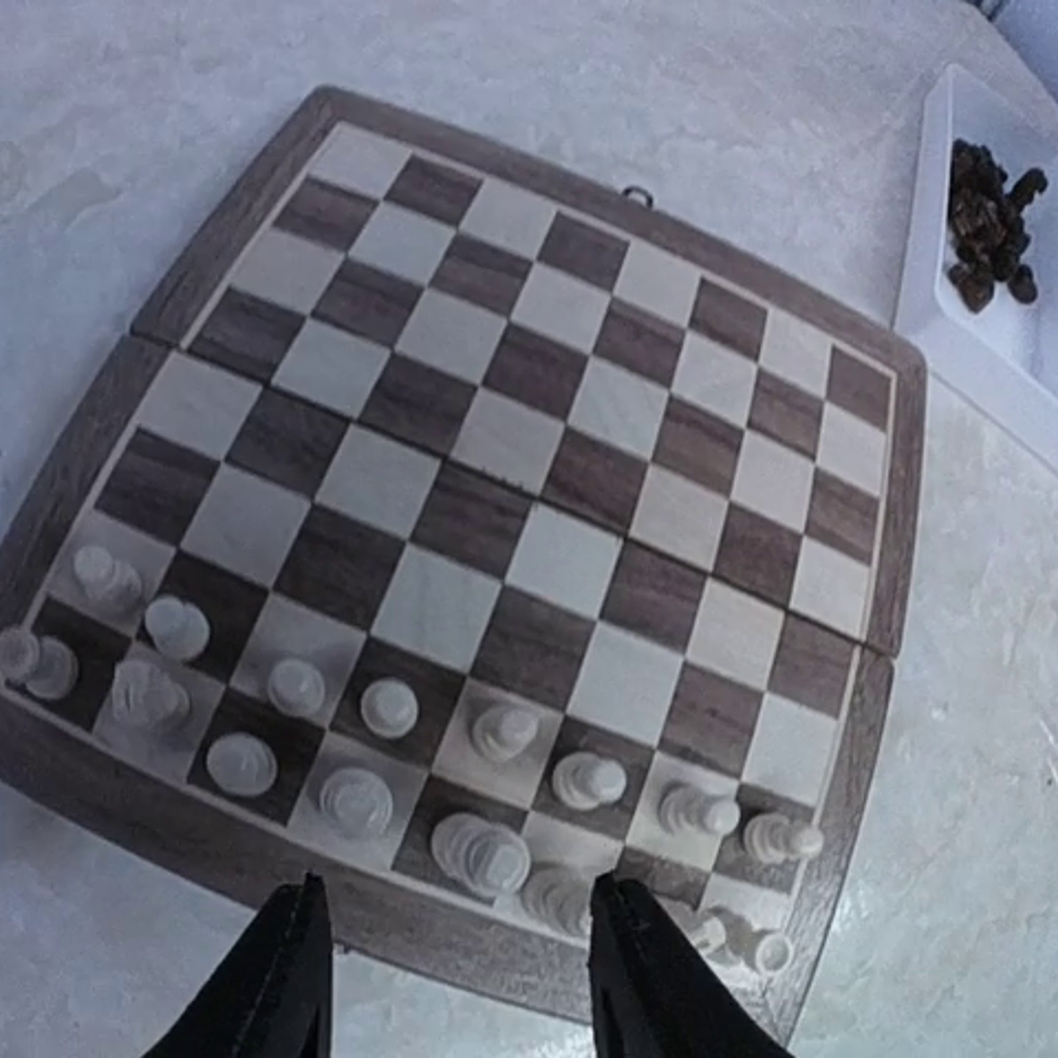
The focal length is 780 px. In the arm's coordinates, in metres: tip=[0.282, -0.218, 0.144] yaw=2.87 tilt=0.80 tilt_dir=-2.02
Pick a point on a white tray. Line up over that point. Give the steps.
White tray: pixel (1021, 375)
Going straight down, the gripper lands at: (388, 852)
Offset right in the image ≈ 0.285 m
Offset up in the image ≈ 0.172 m
Image right, in the arm's axes = (cos(yaw), sin(yaw)) = (cos(2.87), sin(2.87)) = (-0.963, 0.268)
Image up, in the arm's axes = (-sin(yaw), cos(yaw)) = (-0.268, -0.963)
Move = offset right * image right + offset up * image up = 0.285 * (-0.963, 0.268) + 0.172 * (-0.268, -0.963) = (-0.321, -0.089) m
Target = tip + move = (0.282, -0.218) + (-0.321, -0.089) = (-0.039, -0.307) m
Distance to move = sqrt((-0.321)^2 + (-0.089)^2) = 0.333 m
Lined up to begin with (within 0.02 m)? 0.333 >= 0.02, so no
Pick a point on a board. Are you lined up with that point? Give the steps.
Board: pixel (514, 463)
Going straight down, the gripper lands at: (388, 852)
Offset right in the image ≈ 0.040 m
Offset up in the image ≈ 0.115 m
Image right, in the arm's axes = (cos(yaw), sin(yaw)) = (cos(2.87), sin(2.87)) = (-0.963, 0.268)
Image up, in the arm's axes = (-sin(yaw), cos(yaw)) = (-0.268, -0.963)
Move = offset right * image right + offset up * image up = 0.040 * (-0.963, 0.268) + 0.115 * (-0.268, -0.963) = (-0.069, -0.100) m
Target = tip + move = (0.282, -0.218) + (-0.069, -0.100) = (0.213, -0.318) m
Distance to move = sqrt((-0.069)^2 + (-0.100)^2) = 0.121 m
Lined up (within 0.02 m)? 0.121 >= 0.02, so no
